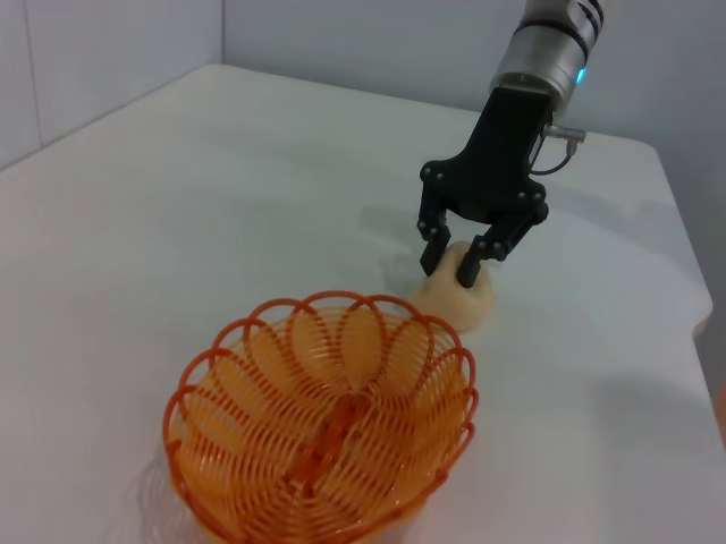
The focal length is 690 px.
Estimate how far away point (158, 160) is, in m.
0.637
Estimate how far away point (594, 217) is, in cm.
65.0
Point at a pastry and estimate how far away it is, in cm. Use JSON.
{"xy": [464, 300], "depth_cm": 46.3}
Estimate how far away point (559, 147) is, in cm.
79.3
